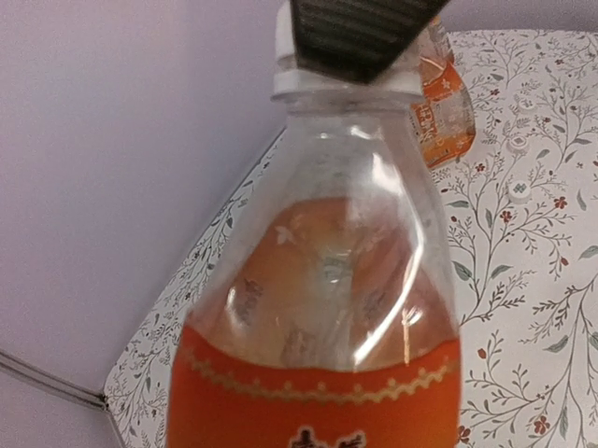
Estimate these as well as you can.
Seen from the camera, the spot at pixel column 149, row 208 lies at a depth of 23 inches.
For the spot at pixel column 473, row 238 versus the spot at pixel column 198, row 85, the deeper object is the spot at pixel column 198, row 85.
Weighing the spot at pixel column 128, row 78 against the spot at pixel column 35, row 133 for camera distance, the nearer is the spot at pixel column 35, row 133.
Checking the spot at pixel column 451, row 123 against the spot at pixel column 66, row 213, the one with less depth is the spot at pixel column 451, row 123.
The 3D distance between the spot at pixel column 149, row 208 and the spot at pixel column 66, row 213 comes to 7 inches.
